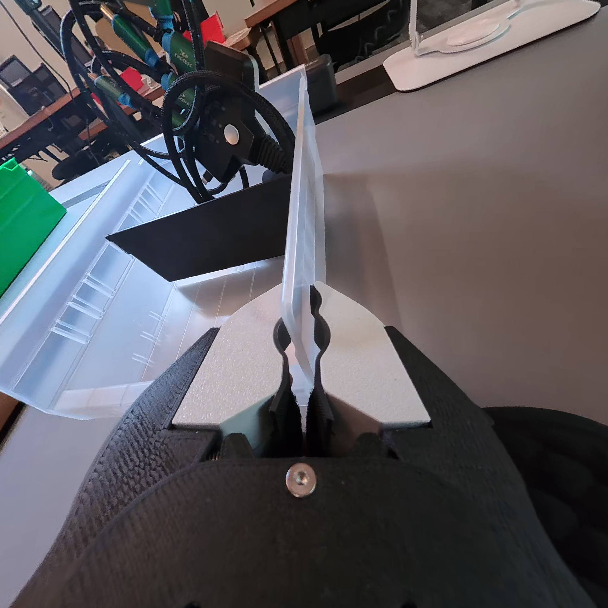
Prompt: What's the camera's distance to the spot at (113,197)?
Response: Roughly 254 mm.

Prompt: How far does the grey-brown tabletop @ (477,197) lie from the point of view of this shot?
Response: Roughly 215 mm.

Prompt: What's the depth of the black divider @ (210,240) in this frame?
Response: Roughly 230 mm.

Prompt: What's the length of the vector from the grey-brown tabletop @ (477,197) to the black HDMI switch @ (227,131)?
Response: Roughly 215 mm.

Prompt: Depth estimate for the green bin @ (22,217), please.
Response: Roughly 445 mm.

Prompt: Along the viewing direction, how far away is the black HDMI switch @ (227,131)?
Response: Roughly 207 mm.

